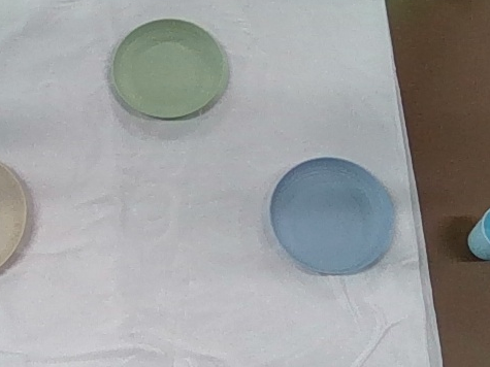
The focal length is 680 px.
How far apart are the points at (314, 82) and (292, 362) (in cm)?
49.1
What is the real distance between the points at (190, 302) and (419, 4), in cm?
70.7
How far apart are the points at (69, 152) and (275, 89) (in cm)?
37.7
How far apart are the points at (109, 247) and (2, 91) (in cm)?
35.1
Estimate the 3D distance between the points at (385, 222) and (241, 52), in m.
0.398
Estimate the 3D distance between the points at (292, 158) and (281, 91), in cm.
13.0
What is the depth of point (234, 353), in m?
1.030
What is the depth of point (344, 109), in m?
1.181
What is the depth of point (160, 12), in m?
1.243
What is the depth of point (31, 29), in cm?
124.9
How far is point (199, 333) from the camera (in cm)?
104.7
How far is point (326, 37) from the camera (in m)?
1.240
